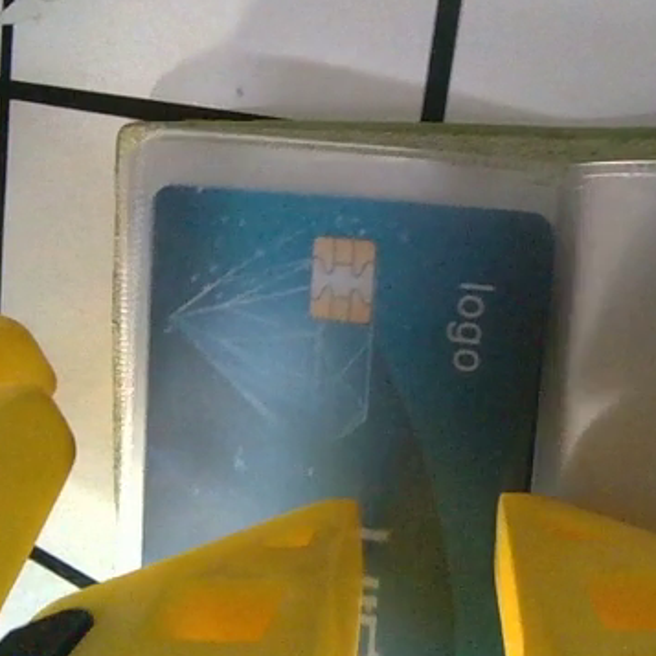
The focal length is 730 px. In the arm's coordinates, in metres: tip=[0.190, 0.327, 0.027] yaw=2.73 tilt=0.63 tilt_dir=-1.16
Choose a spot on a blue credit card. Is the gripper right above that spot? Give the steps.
Blue credit card: pixel (346, 348)
Where the gripper would land: (455, 515)
Gap right in the picture ≈ -0.014 m
Gap up in the picture ≈ 0.023 m
Picture right, in the arm's axes = (cos(yaw), sin(yaw)) = (cos(2.73), sin(2.73)) = (-0.916, 0.400)
Picture up, in the arm's axes = (-sin(yaw), cos(yaw)) = (-0.400, -0.916)
Move = gap right · picture right + gap up · picture up = -0.014 · (-0.916, 0.400) + 0.023 · (-0.400, -0.916) = (0.004, -0.027) m
New position = tip + move = (0.190, 0.327) + (0.004, -0.027) = (0.194, 0.300) m
Distance to move = √(0.004² + (-0.027)²) = 0.027 m
Lined up (within 0.02 m)? 0.027 ≥ 0.02, so no
